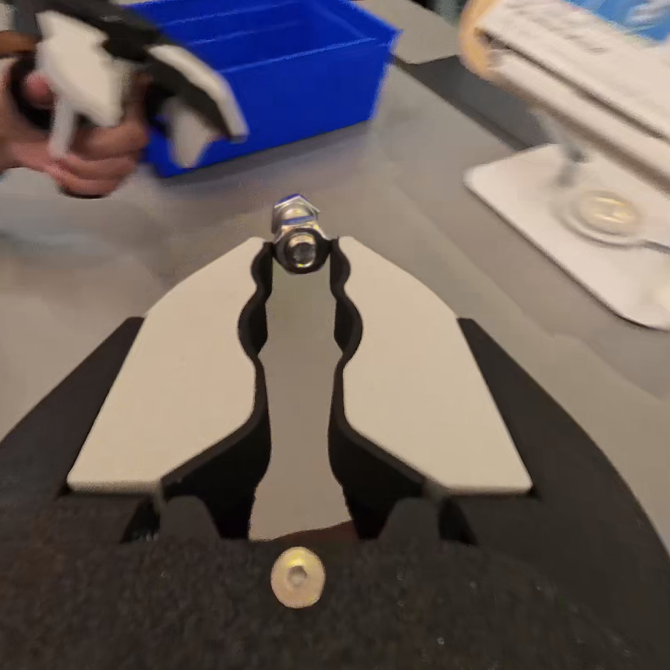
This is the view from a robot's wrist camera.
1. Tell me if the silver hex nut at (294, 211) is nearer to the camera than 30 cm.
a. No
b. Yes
b.
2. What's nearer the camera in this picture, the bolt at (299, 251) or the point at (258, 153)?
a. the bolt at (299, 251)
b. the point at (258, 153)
a.
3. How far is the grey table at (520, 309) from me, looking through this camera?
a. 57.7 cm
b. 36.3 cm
b.
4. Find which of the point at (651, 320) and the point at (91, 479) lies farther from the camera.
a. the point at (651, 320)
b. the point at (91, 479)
a.
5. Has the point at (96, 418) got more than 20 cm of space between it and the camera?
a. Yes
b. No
b.
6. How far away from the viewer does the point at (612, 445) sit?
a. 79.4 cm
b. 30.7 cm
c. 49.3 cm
b.
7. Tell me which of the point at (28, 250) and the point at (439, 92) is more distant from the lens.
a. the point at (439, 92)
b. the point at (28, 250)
a.
